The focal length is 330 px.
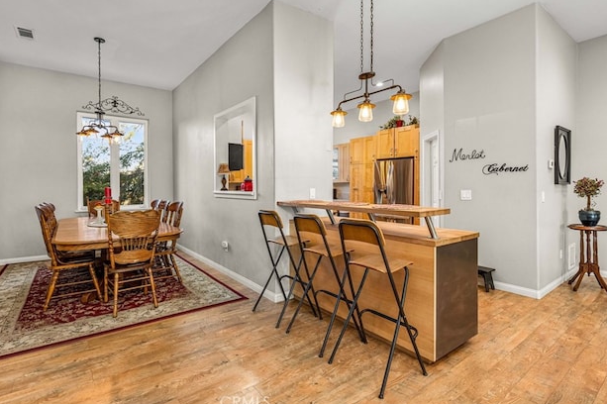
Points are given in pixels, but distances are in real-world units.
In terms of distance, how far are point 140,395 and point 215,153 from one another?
3.34 m

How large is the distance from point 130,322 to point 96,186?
12.7 ft

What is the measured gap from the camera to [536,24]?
3412 millimetres

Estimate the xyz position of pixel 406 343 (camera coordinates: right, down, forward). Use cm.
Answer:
(72, 99, 230)

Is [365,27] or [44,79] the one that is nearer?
[365,27]

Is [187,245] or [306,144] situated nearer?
[306,144]

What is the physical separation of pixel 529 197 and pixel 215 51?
4362 millimetres

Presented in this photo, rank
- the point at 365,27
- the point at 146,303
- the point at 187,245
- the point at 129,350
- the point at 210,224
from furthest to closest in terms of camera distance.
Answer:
1. the point at 187,245
2. the point at 210,224
3. the point at 365,27
4. the point at 146,303
5. the point at 129,350

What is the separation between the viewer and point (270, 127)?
3436mm

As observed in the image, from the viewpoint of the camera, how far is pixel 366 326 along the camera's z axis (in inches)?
102

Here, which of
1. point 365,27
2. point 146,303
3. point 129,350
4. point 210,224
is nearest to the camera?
point 129,350

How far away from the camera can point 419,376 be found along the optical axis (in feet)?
6.80

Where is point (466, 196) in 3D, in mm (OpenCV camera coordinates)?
(2000, -68, 4028)

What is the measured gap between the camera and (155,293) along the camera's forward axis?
11.2 ft

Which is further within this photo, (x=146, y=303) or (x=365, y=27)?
(x=365, y=27)

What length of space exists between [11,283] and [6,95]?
118 inches

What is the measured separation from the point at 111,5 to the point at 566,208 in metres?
5.91

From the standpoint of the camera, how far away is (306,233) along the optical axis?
3220 mm

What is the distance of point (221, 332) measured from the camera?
2.69 metres

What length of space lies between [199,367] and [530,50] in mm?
4287

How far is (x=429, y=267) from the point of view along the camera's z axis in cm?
214

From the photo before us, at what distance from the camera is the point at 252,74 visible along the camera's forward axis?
376 centimetres

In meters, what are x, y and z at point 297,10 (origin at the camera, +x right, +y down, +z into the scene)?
(-0.07, -2.08, 3.52)
